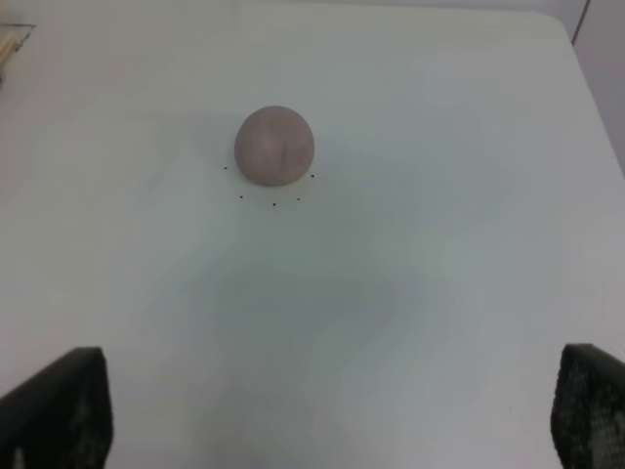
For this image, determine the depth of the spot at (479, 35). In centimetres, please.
66.3
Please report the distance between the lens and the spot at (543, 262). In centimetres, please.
45.7
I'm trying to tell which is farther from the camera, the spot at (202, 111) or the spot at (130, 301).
spot at (202, 111)
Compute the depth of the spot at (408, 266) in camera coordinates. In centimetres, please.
45.3
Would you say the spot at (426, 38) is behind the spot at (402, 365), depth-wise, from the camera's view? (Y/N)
Y
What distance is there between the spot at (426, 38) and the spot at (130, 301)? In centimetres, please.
43.3
